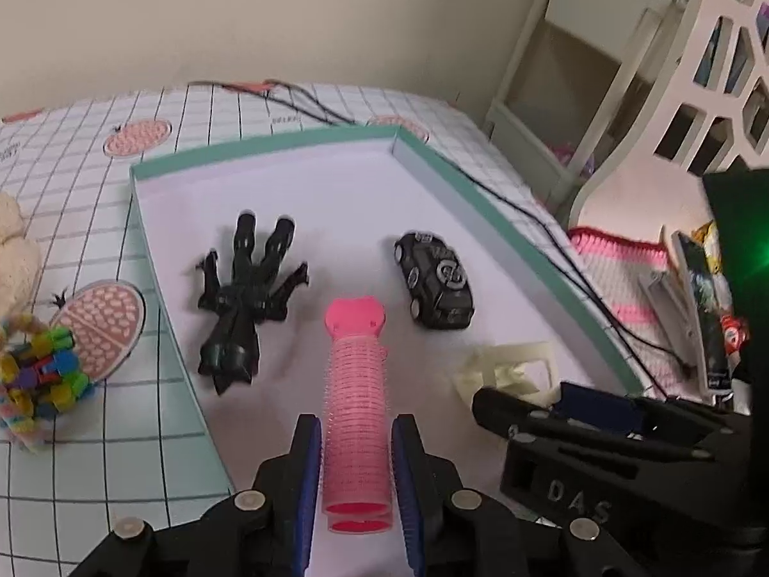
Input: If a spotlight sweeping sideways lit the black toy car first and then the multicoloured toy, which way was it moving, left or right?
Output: left
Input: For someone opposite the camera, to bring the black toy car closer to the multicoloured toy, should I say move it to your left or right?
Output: right
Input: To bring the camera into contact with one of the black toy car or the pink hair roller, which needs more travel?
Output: the black toy car
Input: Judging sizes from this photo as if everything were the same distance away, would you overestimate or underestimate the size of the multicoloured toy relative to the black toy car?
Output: overestimate
